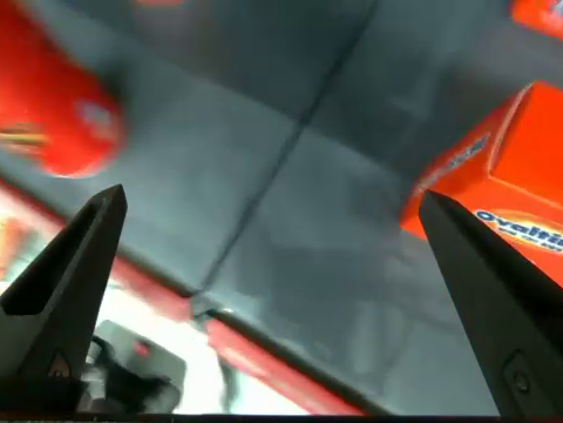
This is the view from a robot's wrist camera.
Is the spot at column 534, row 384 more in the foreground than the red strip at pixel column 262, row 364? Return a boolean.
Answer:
true
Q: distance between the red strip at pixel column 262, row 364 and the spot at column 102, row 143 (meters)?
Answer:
~0.164 metres
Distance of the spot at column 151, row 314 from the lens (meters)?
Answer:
~0.235 metres
